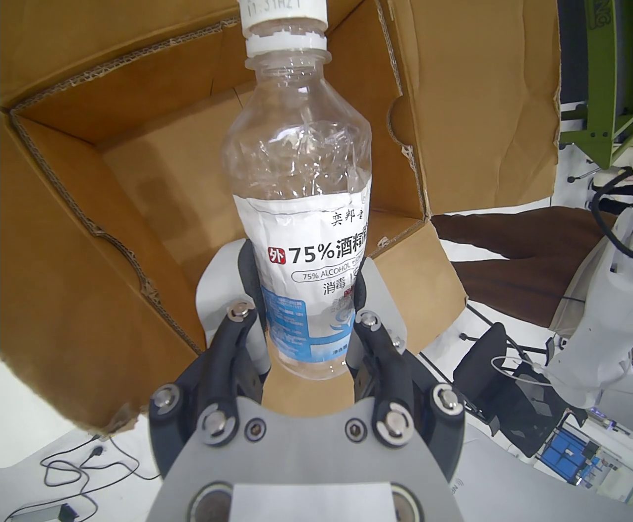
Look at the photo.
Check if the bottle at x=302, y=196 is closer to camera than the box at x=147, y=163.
yes
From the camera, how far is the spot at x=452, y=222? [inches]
Close to 42.0 inches.
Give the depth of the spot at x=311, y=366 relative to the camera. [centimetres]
It's roughly 13.4 centimetres from the lens.
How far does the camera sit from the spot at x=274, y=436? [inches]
Roughly 2.2 inches.
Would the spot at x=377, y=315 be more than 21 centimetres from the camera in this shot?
no
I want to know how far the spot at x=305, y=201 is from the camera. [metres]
Approximately 0.088 metres.
